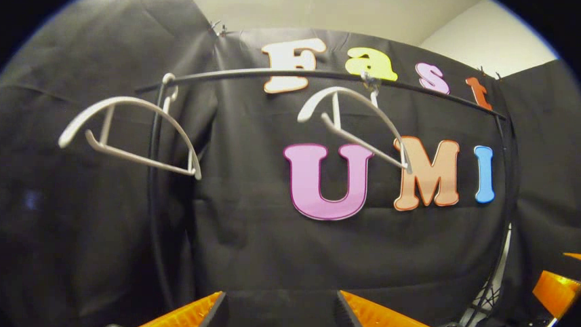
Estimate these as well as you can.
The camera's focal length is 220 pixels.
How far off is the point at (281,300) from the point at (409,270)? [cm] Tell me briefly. Measured in 3D, the distance from the point at (409,270) to the point at (281,300) is 49.5 cm.
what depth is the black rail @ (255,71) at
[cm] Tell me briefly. The distance from the camera to the black rail @ (255,71) is 32.1 cm.
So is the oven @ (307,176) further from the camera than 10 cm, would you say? I don't see the oven anywhere in the frame.
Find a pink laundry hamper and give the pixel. This photo doesn't show any pink laundry hamper.
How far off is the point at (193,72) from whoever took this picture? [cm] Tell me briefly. From the viewpoint of this photo, the point at (193,72) is 63.3 cm away.
